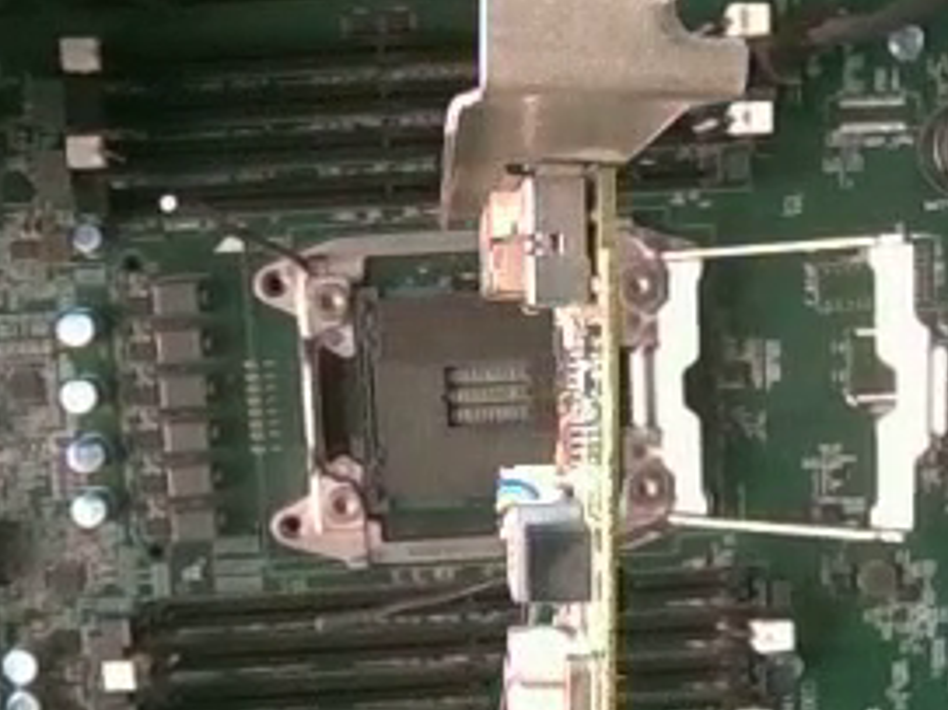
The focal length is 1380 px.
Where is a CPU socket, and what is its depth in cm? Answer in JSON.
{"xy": [432, 379], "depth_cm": 31.7}
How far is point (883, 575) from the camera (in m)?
0.327
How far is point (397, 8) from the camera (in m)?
0.305
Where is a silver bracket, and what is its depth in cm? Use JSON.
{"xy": [592, 64], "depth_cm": 12.6}
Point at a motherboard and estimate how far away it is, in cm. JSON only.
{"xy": [204, 407], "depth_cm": 31.7}
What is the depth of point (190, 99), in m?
0.307
